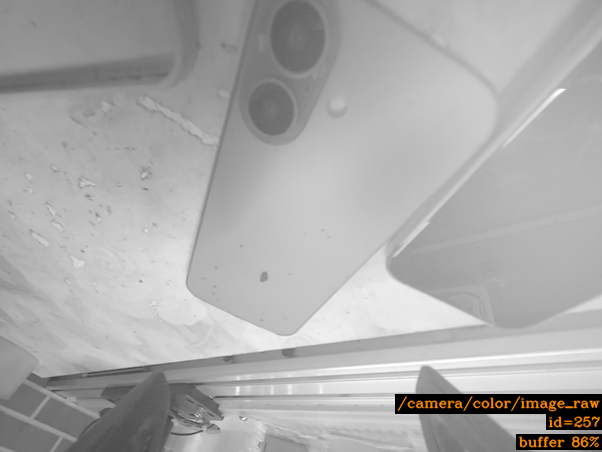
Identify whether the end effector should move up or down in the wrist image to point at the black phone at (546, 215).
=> up
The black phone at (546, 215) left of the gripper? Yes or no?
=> no
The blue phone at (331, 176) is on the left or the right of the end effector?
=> right
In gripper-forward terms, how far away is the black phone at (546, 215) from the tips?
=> 0.012 m
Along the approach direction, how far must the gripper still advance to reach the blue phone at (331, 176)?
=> 0.025 m
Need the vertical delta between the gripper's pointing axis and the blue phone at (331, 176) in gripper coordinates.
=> 0.065 m up
